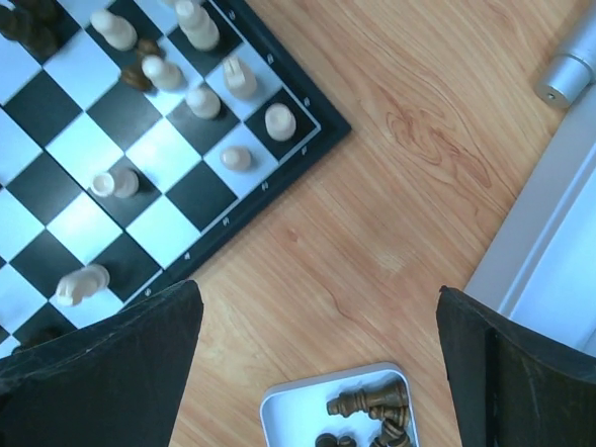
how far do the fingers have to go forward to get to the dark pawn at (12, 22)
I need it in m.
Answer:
0.144
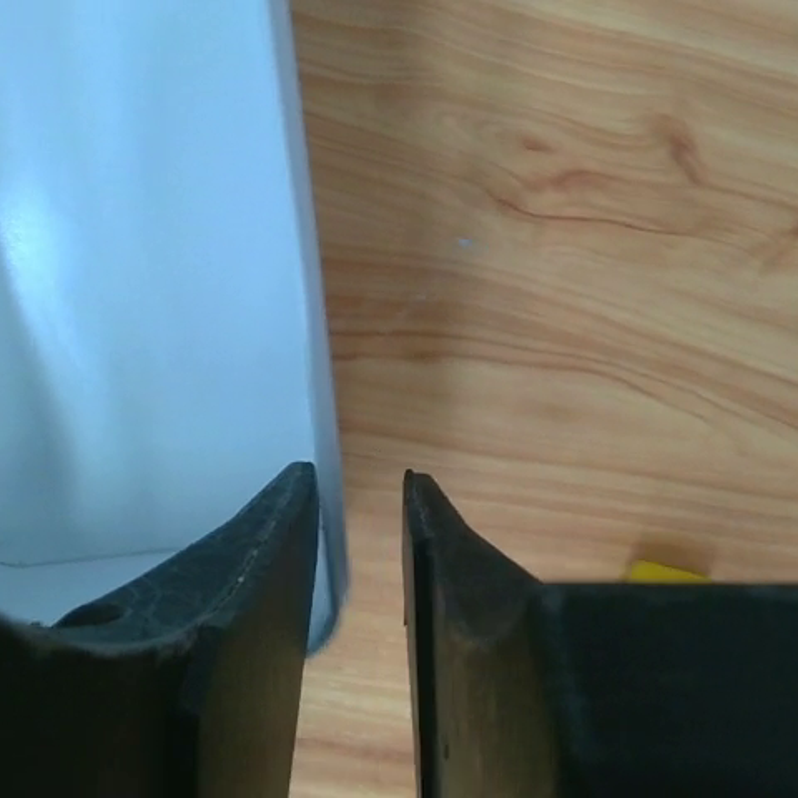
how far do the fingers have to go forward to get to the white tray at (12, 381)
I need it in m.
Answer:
0.033
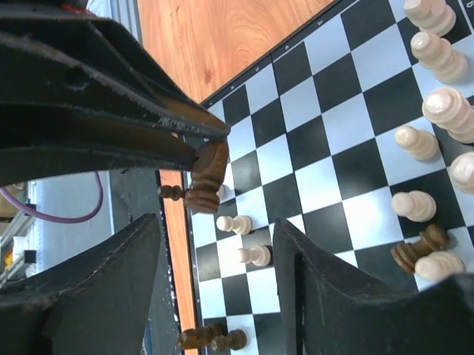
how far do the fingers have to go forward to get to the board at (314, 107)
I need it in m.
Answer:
0.121
